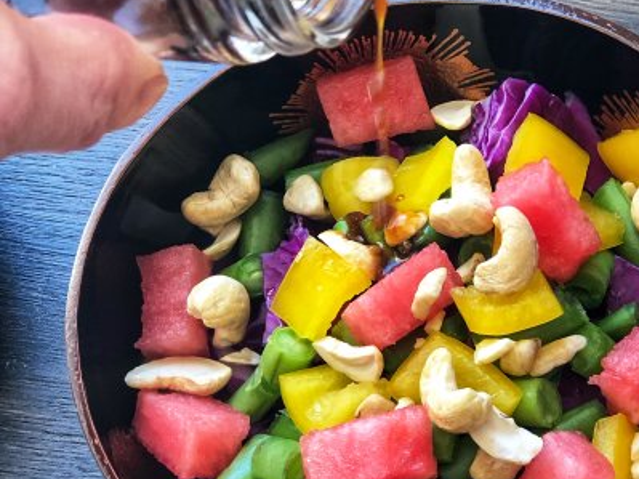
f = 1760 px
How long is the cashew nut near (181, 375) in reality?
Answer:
2.2 centimeters.
